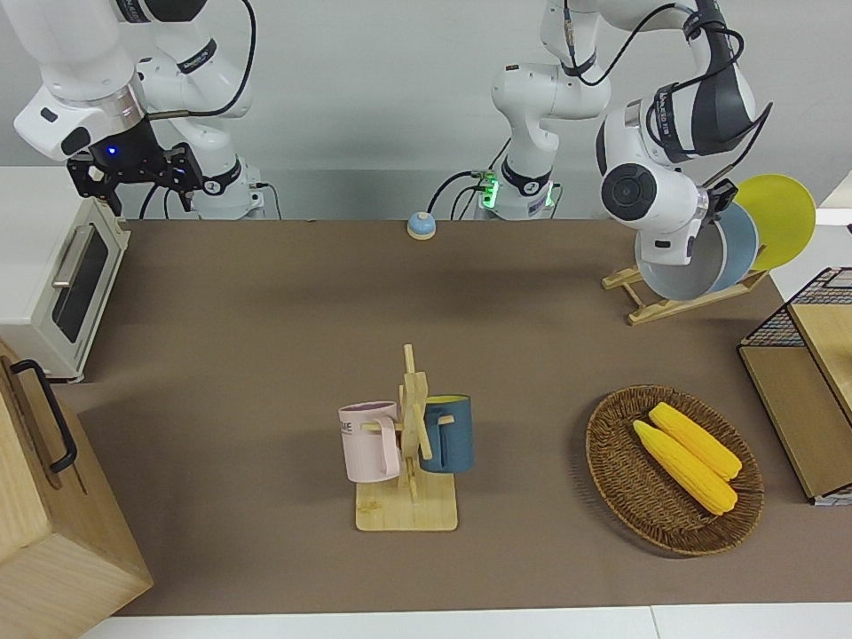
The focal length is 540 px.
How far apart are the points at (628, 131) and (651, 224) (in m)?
0.13
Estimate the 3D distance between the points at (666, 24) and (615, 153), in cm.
21.0
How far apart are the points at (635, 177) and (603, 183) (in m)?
0.04
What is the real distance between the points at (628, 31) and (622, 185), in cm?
27.9
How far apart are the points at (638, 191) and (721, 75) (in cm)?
16.0
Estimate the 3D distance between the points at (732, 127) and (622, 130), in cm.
12.6
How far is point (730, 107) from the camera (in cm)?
64.8
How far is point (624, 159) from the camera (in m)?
0.70
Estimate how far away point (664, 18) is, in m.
0.74
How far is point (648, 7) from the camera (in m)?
0.74
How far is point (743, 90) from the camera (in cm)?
65.9
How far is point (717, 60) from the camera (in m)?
0.67
